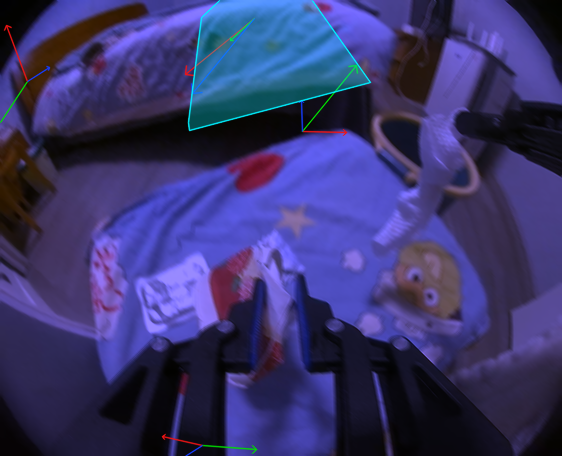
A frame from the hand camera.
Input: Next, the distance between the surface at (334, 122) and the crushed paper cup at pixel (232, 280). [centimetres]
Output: 57.6
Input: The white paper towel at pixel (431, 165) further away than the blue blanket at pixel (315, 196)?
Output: no
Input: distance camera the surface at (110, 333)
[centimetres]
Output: 18.1
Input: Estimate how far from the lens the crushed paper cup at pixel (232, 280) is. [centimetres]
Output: 12.8
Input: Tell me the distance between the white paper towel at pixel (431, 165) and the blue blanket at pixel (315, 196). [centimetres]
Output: 18.2
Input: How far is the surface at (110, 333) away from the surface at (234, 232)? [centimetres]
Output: 21.5
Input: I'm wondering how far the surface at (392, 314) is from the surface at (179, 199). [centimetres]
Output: 31.6
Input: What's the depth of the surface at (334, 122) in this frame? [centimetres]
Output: 55.1
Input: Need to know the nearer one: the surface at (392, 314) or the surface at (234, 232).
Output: surface at (392, 314)
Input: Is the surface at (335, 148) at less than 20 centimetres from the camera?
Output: no
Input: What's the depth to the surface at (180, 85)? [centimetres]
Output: 49.8
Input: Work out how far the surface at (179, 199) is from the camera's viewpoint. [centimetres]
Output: 28.4
